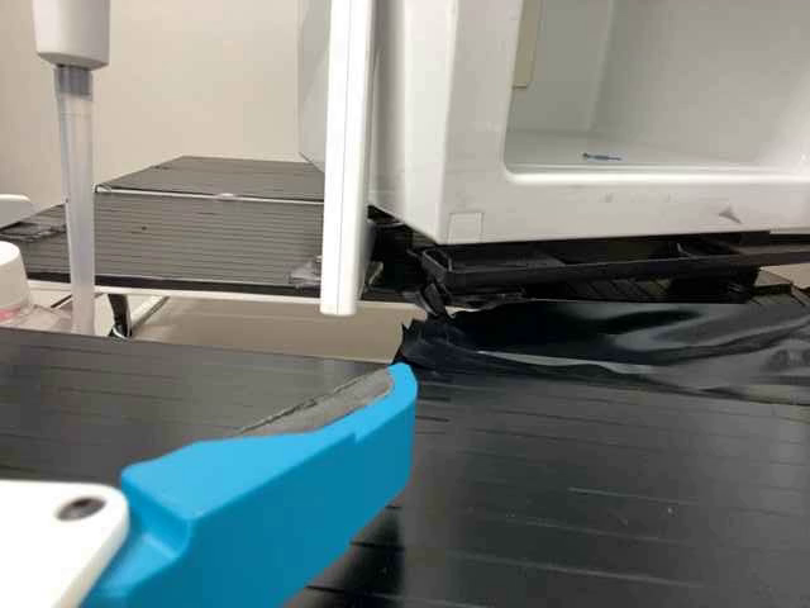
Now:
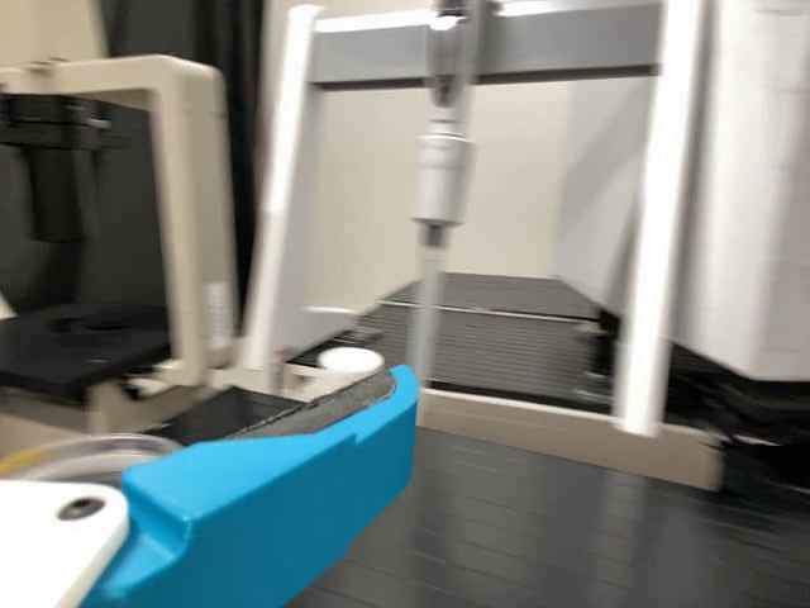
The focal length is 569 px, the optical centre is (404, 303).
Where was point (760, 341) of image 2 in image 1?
[449, 203]
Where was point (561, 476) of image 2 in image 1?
[238, 379]
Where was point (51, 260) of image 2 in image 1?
out of view
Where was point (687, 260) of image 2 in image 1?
[389, 114]
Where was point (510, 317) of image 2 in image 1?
[256, 202]
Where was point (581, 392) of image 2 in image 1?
[305, 276]
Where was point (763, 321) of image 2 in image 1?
[452, 179]
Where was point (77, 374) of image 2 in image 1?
out of view
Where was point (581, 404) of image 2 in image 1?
[297, 290]
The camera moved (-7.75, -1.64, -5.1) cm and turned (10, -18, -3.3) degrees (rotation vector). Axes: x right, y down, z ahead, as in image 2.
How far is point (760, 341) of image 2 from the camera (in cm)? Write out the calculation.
Same point in image 1: (449, 203)
Lens distortion: small
With the camera's turn undone = (449, 203) rotated by (-10, 18, 3.3) degrees = (641, 309)
Shift in x = 641 − 760 = -119 px
Pixels from centre = 641 − 404 = 237 px
Depth = (focal length × move right − pixels from centre × move ahead) ÷ shift = (569 × (-7.75) − 237 × (-5.1)) ÷ (-119) = (-4409.75 − (-1208.7)) ÷ (-119) = -3201.05 ÷ (-119) = 26.9 cm
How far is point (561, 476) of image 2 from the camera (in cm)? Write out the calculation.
Same point in image 1: (238, 379)
Lens distortion: small
With the camera's turn undone = (238, 379) rotated by (-10, 18, 3.3) degrees = (412, 474)
Shift in x = 412 − 561 = -149 px
Pixels from centre = 412 − 404 = 8 px
Depth = (focal length × move right − pixels from centre × move ahead) ÷ shift = (569 × (-7.75) − 8 × (-5.1)) ÷ (-149) = (-4409.75 − (-40.8)) ÷ (-149) = -4368.95 ÷ (-149) = 29.3 cm
